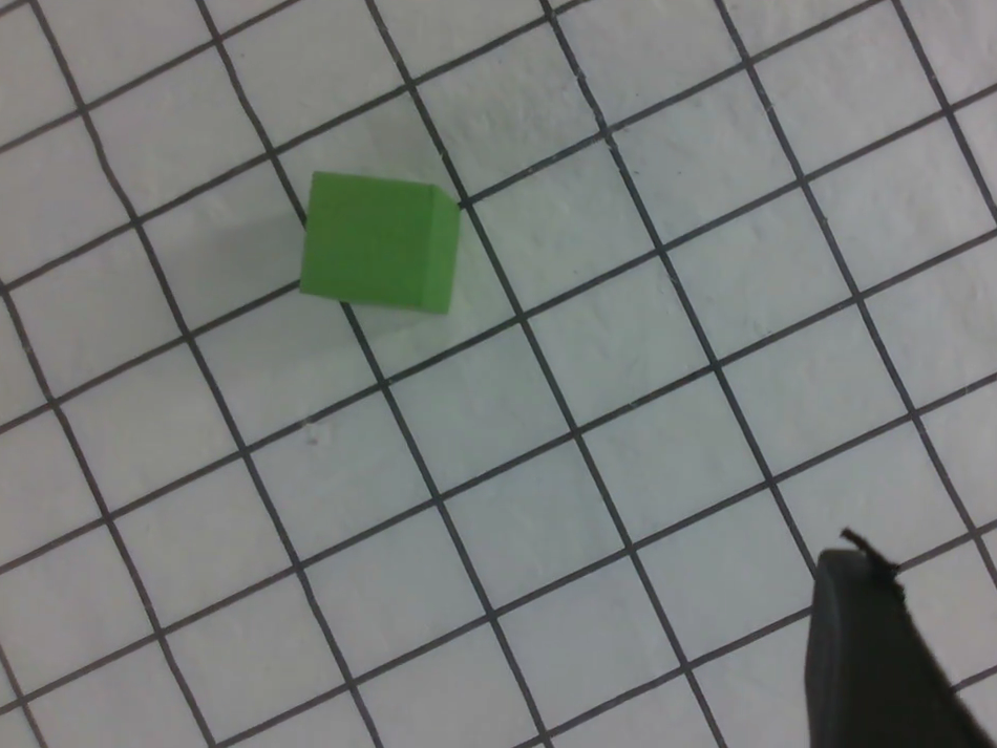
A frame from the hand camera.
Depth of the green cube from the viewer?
262 mm.
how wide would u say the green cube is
44 mm.
